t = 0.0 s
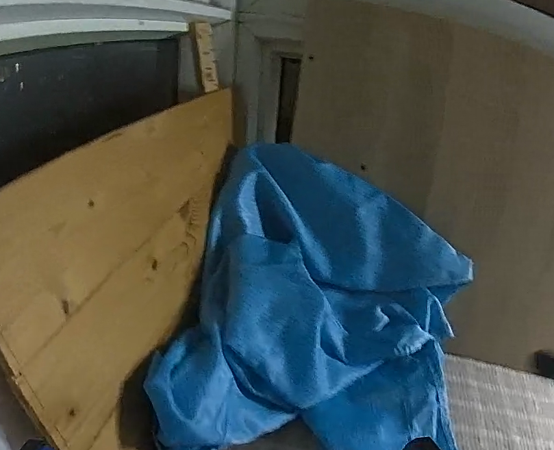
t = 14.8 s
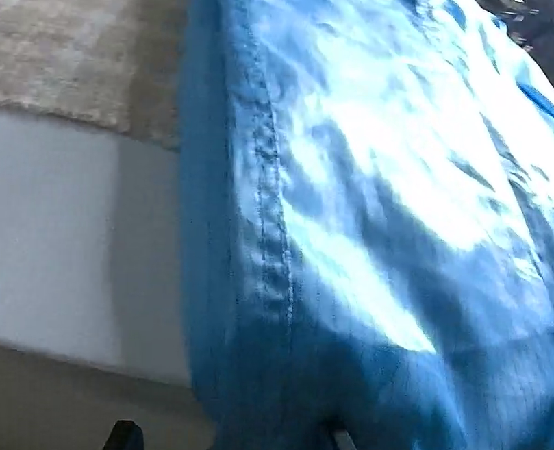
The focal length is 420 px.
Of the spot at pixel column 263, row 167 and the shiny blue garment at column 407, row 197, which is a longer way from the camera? The shiny blue garment at column 407, row 197
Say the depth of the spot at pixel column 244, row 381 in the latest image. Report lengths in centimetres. 9.4 centimetres
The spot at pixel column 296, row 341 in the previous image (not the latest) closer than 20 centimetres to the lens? No
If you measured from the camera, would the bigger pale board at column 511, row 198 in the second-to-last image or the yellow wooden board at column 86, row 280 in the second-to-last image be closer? The yellow wooden board
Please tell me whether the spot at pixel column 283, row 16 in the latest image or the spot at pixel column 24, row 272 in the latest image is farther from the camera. The spot at pixel column 283, row 16 in the latest image
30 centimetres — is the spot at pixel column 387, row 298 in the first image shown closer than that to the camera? No
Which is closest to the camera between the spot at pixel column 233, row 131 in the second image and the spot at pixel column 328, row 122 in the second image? The spot at pixel column 233, row 131 in the second image
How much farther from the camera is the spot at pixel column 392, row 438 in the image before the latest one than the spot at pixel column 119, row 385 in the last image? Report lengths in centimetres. 23.9 centimetres
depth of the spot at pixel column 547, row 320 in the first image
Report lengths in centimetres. 46.8 centimetres
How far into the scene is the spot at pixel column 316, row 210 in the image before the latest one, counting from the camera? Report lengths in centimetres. 46.7 centimetres
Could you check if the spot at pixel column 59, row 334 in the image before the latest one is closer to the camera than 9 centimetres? No
